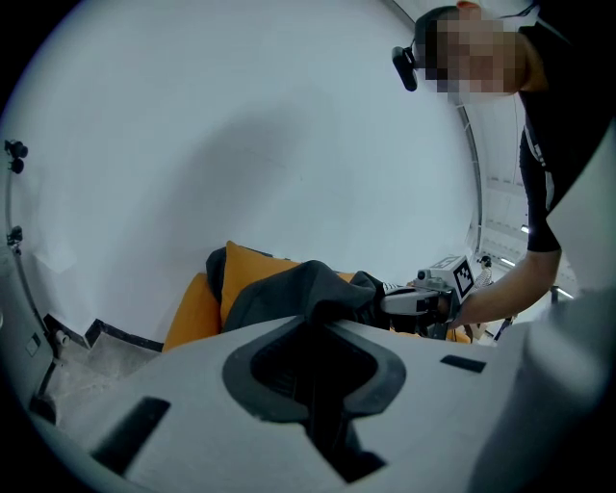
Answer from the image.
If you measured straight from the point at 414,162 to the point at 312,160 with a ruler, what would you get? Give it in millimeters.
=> About 722 millimeters.
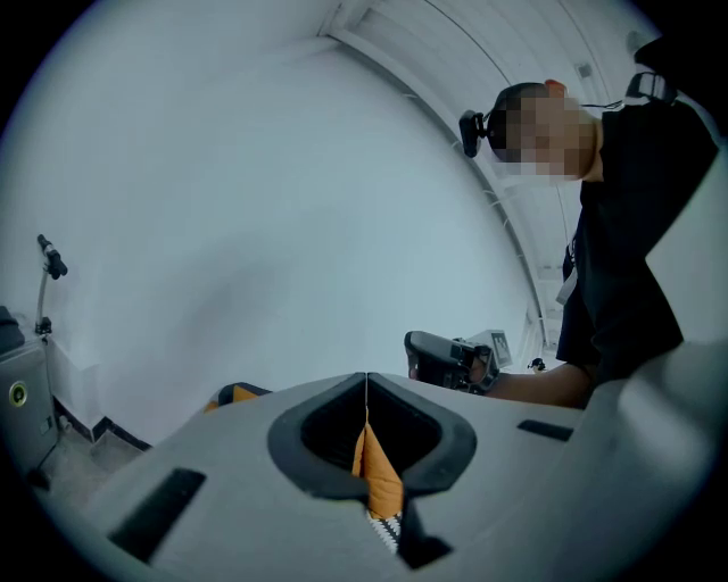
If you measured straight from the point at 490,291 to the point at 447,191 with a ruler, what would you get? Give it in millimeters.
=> About 1030 millimeters.
